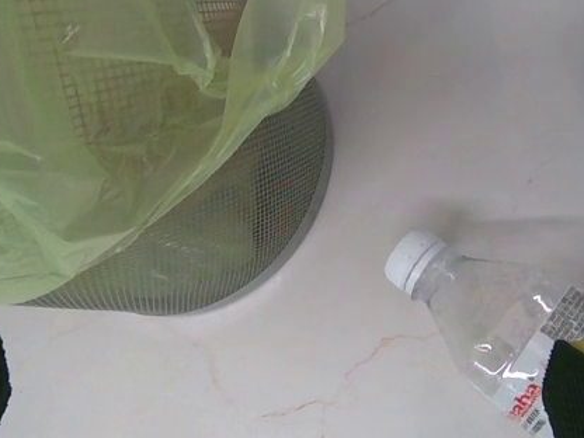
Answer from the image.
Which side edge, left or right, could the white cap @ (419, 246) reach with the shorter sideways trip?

Right

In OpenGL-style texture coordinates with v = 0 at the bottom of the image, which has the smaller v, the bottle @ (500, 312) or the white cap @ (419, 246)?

The bottle

